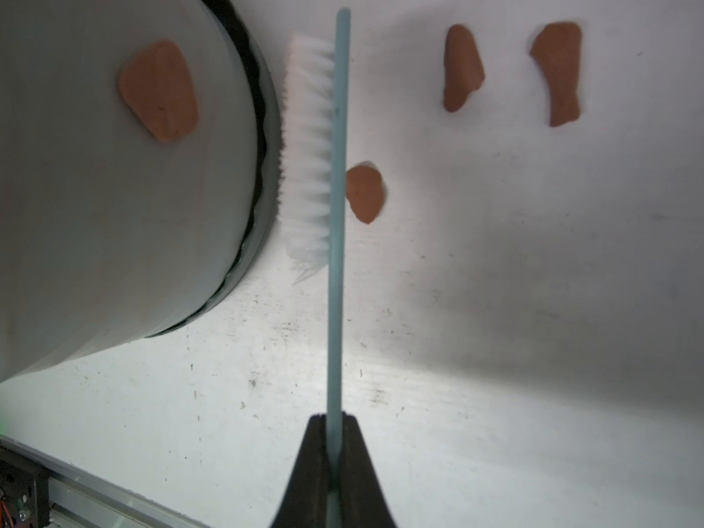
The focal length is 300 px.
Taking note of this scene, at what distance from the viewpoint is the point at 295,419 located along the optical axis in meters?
0.177

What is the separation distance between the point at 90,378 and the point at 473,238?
0.306 m

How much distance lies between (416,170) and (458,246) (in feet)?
0.134

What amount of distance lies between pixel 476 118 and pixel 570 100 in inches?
1.38

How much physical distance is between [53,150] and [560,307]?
7.52 inches

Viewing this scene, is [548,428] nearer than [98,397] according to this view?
Yes

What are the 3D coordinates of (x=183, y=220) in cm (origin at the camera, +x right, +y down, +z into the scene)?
(-7.2, -1.7, 12.0)

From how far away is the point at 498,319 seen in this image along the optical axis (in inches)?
5.72

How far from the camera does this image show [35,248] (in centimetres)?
7.8

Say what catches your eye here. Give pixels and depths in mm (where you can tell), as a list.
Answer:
- brush (335, 228)
- saucer (262, 137)
- dried mud (157, 90)
- ceramic pot (62, 182): 78 mm

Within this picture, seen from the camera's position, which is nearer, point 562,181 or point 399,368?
point 562,181

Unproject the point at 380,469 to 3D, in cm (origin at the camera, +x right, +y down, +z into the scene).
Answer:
(1.5, 10.4, 16.4)

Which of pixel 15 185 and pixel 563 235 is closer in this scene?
pixel 15 185

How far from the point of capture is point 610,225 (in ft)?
0.436

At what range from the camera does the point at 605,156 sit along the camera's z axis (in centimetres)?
13.2

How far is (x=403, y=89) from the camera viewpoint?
0.152 m

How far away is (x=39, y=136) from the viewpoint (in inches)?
2.88

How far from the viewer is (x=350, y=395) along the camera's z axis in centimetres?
16.6
